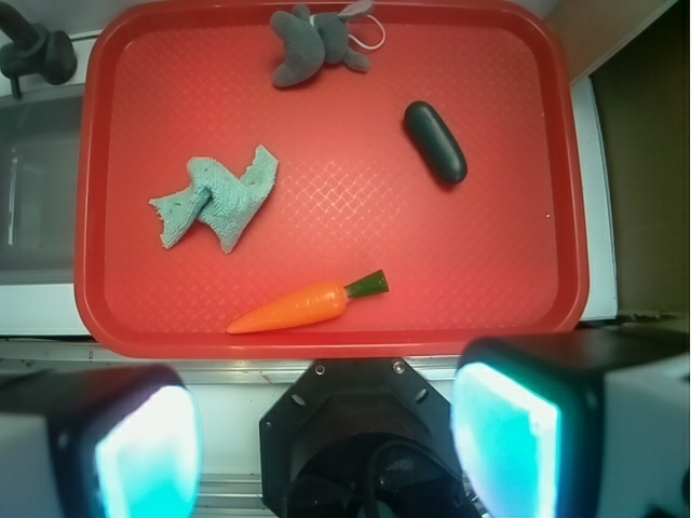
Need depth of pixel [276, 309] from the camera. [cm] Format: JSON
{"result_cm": 27.2}
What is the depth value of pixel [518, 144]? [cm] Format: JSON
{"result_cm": 30.3}
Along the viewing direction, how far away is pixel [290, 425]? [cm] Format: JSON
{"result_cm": 25.5}
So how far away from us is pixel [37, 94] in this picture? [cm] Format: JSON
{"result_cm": 30.3}
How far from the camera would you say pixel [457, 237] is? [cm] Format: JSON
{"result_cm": 29.6}
